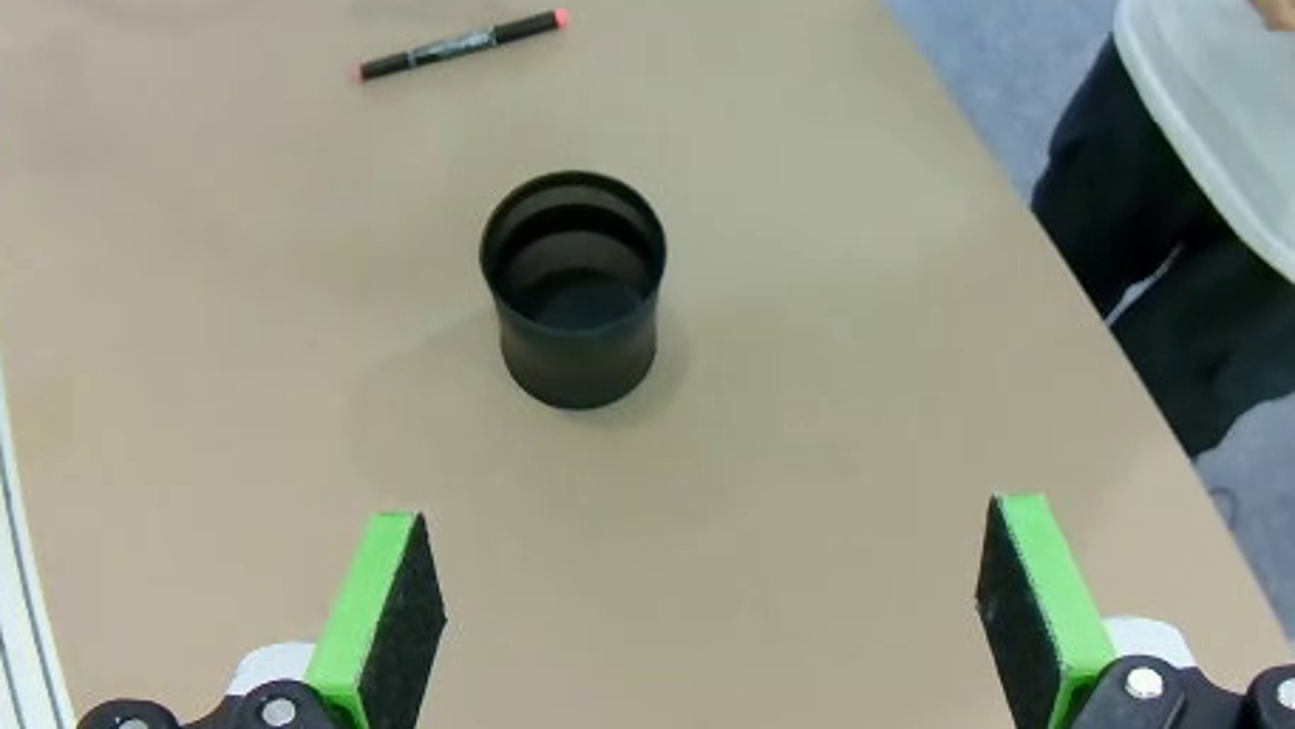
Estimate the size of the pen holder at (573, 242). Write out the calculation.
Real size: about 11.6 cm
Edge pixels: (572, 174), (572, 407)
Size in pixels = 407 - 174 = 233 px
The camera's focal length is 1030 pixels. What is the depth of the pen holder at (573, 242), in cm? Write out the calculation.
Distance from the camera = focal length * real size / size in pixels = 1030 * 11.6 / 233 = 51.3 cm
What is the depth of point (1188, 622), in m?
0.479
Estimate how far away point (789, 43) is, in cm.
64.7
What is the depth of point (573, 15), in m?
0.647
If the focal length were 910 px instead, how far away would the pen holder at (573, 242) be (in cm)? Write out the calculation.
Distance from the camera = focal length * real size / size in pixels = 910 * 11.6 / 233 = 45.3 cm
